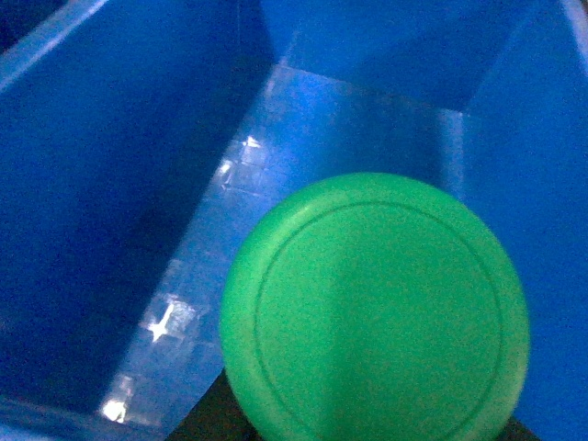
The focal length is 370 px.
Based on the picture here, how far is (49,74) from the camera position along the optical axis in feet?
0.659

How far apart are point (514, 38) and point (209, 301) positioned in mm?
419

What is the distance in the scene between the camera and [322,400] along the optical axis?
0.212 ft

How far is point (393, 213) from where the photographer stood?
0.213 feet

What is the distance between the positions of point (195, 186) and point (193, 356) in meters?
0.166

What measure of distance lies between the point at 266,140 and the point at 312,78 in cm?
12.7

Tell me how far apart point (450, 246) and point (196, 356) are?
26.1cm

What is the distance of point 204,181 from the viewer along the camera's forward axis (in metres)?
0.373

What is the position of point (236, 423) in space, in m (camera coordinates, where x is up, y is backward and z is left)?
(-0.035, -0.066, 0.011)

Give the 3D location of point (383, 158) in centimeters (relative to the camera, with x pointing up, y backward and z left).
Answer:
(8.1, -42.6, -9.7)

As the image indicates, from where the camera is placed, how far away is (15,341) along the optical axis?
0.228 meters

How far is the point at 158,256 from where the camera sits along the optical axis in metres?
0.322

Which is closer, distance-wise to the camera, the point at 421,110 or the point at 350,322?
the point at 350,322

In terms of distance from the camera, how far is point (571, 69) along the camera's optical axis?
0.929 ft

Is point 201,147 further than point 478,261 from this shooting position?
Yes

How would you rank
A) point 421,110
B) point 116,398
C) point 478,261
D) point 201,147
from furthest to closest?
point 421,110
point 201,147
point 116,398
point 478,261

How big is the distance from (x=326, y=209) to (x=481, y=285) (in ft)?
0.099

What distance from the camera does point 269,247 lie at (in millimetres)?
65

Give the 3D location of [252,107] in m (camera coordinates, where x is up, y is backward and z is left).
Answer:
(0.143, -0.439, 0.056)

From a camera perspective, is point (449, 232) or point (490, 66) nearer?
point (449, 232)

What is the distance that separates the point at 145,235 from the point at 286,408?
0.301 m

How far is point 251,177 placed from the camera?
385mm

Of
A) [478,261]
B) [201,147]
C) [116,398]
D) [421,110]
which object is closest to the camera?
[478,261]
